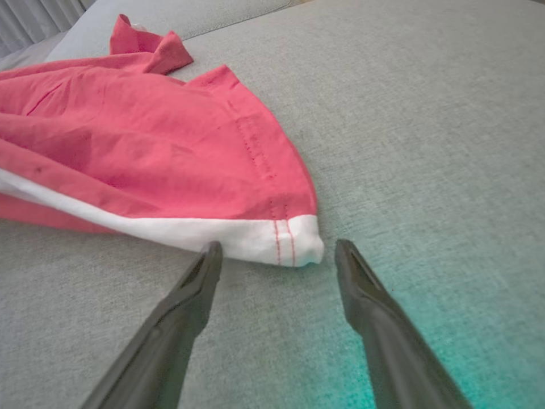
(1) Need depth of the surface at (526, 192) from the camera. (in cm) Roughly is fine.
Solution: roughly 12 cm
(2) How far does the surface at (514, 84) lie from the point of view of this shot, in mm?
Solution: roughly 163 mm
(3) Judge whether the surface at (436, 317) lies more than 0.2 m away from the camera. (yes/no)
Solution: no
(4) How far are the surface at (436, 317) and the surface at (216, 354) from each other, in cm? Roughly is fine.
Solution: roughly 8 cm
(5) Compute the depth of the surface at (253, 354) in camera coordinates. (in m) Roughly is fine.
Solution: roughly 0.10 m
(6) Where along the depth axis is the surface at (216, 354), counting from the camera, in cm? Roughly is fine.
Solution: roughly 10 cm
